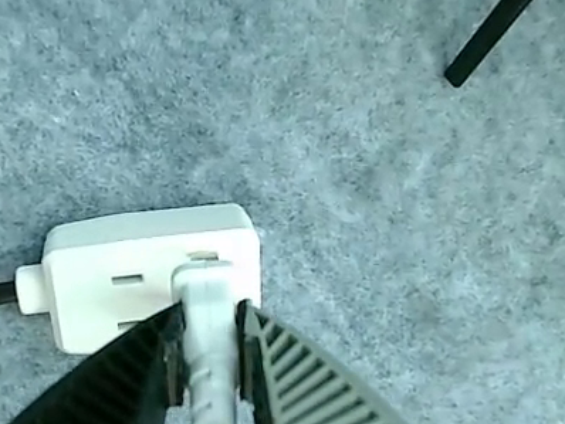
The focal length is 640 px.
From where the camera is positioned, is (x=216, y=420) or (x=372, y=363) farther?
(x=372, y=363)

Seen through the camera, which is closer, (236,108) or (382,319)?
(236,108)

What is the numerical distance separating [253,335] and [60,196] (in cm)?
5.9

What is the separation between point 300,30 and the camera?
0.142 meters

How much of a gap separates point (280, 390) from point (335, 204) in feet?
0.223

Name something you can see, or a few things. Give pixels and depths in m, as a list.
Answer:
- white two-prong plug (205, 346): 0.125 m
- white outlet socket (125, 275): 0.140 m

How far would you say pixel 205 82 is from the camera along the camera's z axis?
141 mm

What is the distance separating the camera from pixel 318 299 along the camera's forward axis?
169 millimetres

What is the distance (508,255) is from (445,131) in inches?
1.63

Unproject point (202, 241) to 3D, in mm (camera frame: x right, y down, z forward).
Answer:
(-18, 7, 141)

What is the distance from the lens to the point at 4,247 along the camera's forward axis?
5.74 inches

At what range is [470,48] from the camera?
0.148 metres

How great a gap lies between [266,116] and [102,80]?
3.7 cm

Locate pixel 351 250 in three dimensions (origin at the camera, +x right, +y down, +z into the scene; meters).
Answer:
(0.018, 0.010, 0.165)

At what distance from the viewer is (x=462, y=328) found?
0.182m

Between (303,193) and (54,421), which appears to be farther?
(303,193)

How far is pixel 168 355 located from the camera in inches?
4.51

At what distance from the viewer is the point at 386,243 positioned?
167 mm
